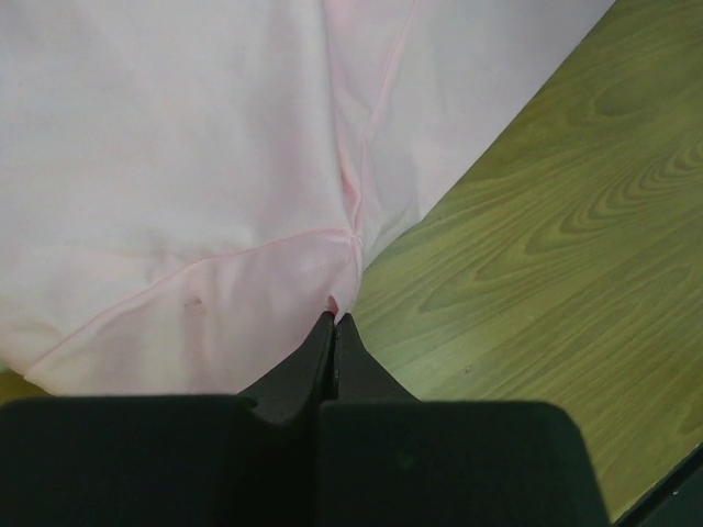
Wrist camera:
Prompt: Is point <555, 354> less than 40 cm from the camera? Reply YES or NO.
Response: YES.

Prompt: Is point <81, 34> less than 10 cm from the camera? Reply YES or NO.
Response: NO.

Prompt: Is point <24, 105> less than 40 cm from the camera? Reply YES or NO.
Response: YES.

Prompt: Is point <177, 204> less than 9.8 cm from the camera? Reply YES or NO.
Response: NO.

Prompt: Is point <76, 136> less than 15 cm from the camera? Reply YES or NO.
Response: NO.

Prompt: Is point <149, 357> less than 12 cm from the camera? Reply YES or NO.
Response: NO.

